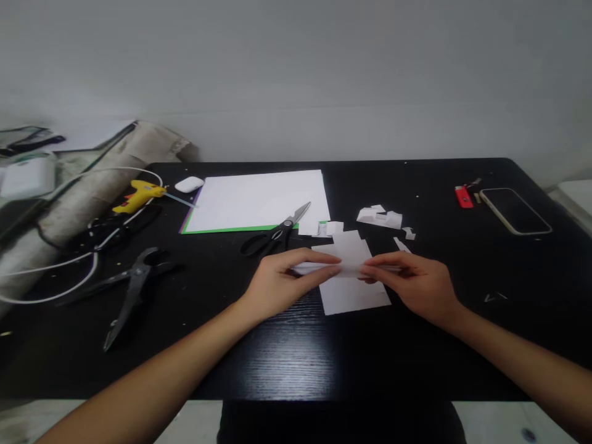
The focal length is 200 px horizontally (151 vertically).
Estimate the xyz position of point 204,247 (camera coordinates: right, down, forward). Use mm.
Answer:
(-171, 66, 406)

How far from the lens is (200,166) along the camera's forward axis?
2.856ft

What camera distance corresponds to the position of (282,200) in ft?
1.47

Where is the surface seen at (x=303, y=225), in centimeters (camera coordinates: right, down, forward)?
(1.6, 0.9, 38.8)

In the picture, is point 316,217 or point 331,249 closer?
point 331,249

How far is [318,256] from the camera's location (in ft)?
0.81

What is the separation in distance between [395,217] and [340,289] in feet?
0.68

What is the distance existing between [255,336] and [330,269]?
49.7cm

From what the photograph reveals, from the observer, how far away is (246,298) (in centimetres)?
24.7

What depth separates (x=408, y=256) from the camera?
228 millimetres

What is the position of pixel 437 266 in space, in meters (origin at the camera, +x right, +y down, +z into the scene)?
(0.168, 0.070, 0.212)

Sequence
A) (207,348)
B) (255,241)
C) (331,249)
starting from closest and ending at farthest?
(207,348), (331,249), (255,241)

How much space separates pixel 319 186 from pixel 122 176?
1.607 ft

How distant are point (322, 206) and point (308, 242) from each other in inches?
4.39

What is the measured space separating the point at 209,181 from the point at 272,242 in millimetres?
291

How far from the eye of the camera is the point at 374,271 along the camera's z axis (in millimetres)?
237

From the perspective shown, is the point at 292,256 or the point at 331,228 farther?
the point at 331,228

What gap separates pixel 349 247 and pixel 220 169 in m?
0.76

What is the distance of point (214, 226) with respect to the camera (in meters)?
0.43

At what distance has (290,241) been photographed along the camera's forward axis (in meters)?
0.39

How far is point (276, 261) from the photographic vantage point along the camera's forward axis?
0.796 feet

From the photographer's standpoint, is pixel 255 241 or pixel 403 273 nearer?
pixel 403 273

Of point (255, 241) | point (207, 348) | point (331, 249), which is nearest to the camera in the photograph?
point (207, 348)
